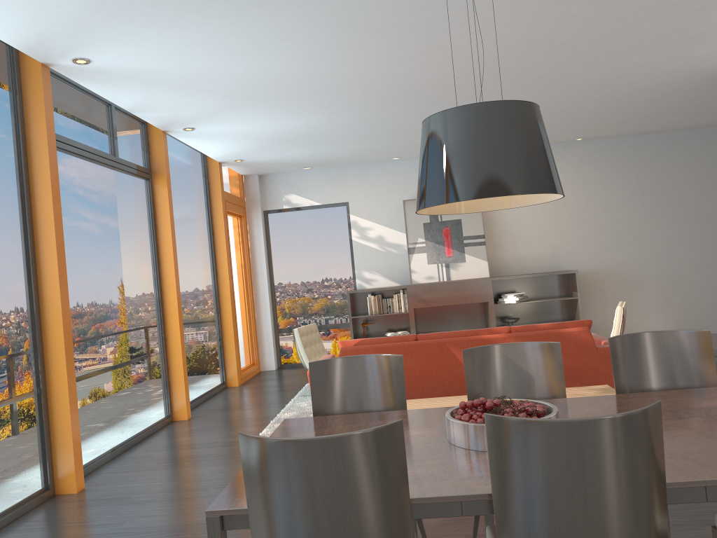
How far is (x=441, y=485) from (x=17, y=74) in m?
4.31

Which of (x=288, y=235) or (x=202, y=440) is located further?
(x=288, y=235)

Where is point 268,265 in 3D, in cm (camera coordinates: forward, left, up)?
(1014, 147, -3)

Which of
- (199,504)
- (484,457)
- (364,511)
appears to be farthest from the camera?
(199,504)

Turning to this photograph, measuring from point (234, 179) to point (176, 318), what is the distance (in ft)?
12.0

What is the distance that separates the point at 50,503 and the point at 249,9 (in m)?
3.62

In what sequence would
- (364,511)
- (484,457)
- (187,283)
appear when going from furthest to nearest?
(187,283), (484,457), (364,511)

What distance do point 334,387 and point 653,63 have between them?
15.8ft

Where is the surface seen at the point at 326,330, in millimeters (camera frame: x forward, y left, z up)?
(10069, 517, -1093)

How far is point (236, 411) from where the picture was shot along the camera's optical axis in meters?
6.90

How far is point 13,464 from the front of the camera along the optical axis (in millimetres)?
4128

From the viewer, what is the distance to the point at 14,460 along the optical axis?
13.6 ft

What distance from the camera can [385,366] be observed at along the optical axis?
315 cm

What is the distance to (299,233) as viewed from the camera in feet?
33.2

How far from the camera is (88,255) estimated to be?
5.34m

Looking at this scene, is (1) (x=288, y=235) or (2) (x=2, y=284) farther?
(1) (x=288, y=235)

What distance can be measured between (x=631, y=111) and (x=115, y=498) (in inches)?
285

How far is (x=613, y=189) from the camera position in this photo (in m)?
9.63

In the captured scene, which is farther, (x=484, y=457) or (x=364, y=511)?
(x=484, y=457)

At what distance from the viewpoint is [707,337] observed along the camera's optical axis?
296cm

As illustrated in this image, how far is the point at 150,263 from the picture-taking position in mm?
6598

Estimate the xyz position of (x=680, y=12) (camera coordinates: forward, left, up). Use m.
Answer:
(4.73, -2.45, 1.91)

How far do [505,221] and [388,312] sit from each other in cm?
236
